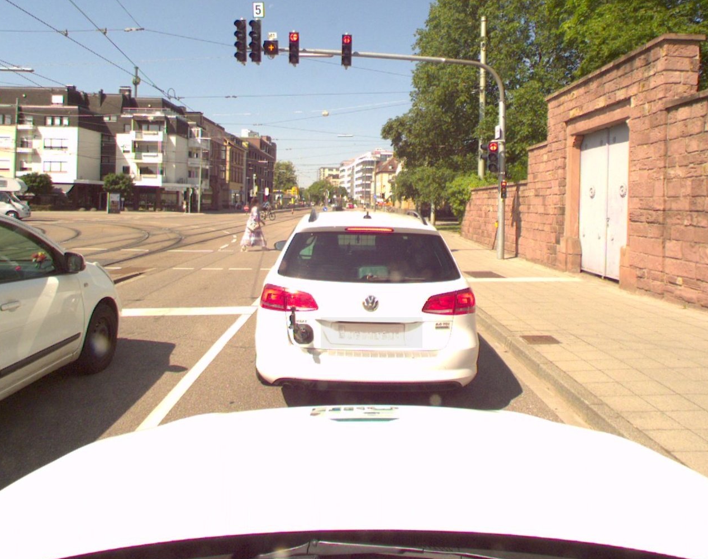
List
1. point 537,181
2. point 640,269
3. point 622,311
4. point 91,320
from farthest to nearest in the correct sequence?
1. point 537,181
2. point 640,269
3. point 622,311
4. point 91,320

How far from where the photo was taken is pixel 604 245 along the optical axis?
1042 centimetres

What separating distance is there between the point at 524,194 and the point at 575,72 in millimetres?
3965

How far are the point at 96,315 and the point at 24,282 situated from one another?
3.40 feet

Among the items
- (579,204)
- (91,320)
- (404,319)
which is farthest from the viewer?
(579,204)

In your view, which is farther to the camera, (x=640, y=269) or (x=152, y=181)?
(x=152, y=181)

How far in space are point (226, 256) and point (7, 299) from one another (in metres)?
11.6

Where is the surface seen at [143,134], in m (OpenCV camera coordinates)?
(-26.91, -18.31, 66.95)

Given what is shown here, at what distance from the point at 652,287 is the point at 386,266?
245 inches

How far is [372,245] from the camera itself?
381cm

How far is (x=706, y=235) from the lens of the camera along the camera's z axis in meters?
7.10

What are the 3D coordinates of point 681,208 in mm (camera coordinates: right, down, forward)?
(4585, -1002, 7585)

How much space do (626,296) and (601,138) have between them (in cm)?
368

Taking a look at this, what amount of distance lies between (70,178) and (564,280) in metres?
66.6

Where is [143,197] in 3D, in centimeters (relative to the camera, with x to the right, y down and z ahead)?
(-2734, -1063, 6930)

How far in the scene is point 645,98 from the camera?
27.1 feet

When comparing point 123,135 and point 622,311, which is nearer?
point 622,311

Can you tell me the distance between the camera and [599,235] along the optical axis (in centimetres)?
1064

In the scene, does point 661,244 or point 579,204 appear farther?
point 579,204

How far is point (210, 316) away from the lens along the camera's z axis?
715 cm

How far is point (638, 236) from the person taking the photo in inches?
340

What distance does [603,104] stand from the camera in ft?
31.6

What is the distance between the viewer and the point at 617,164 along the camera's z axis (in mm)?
9843
